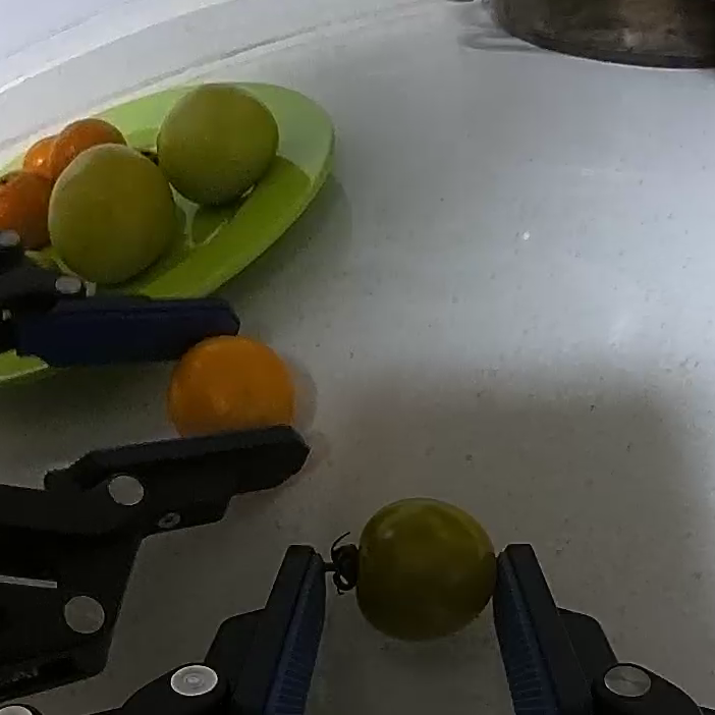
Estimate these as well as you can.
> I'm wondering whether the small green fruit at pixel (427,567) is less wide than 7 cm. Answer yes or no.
Yes.
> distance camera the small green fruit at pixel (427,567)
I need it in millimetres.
112 mm.
